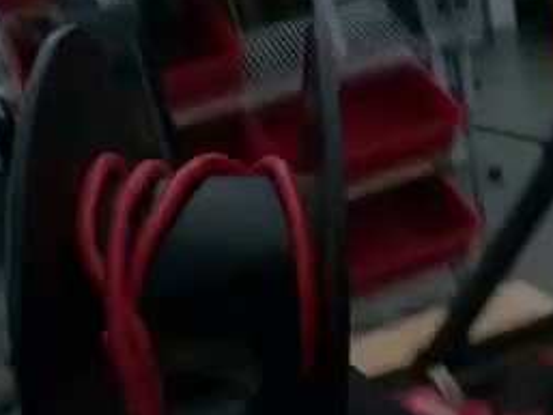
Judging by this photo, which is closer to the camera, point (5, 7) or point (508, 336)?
point (508, 336)

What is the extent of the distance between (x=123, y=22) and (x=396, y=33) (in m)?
1.86

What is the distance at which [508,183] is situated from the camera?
3.47 metres

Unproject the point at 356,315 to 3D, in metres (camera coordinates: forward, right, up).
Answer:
(2.037, 0.234, -0.319)

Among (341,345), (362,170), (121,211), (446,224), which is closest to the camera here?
(341,345)

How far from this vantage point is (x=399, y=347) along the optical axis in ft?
2.31

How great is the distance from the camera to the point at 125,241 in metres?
0.11

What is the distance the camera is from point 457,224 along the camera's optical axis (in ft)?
6.98

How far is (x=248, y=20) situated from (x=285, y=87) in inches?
14.03

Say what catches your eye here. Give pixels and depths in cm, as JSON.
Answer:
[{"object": "dark spool", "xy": [67, 293], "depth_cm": 10.7}]

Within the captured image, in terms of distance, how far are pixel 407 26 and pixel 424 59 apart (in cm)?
12.9

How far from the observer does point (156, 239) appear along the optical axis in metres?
0.11

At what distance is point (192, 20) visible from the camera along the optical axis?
6.231 ft

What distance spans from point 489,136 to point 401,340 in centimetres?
370.9

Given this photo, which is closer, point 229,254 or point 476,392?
point 229,254

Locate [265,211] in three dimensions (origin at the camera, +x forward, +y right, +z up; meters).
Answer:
(0.116, -0.002, -0.001)

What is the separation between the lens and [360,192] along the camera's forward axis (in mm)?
2006

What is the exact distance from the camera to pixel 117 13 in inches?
16.59
